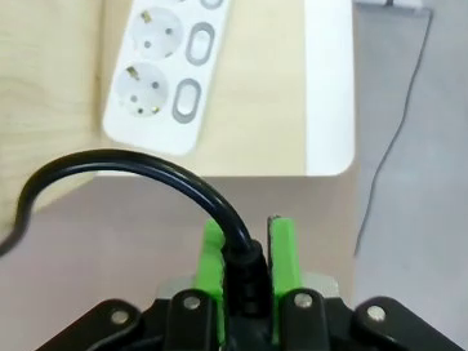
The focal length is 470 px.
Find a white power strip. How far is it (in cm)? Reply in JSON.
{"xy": [175, 30], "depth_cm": 32.8}
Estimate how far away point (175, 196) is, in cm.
42.0
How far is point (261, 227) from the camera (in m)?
0.425
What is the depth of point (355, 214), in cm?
43.2
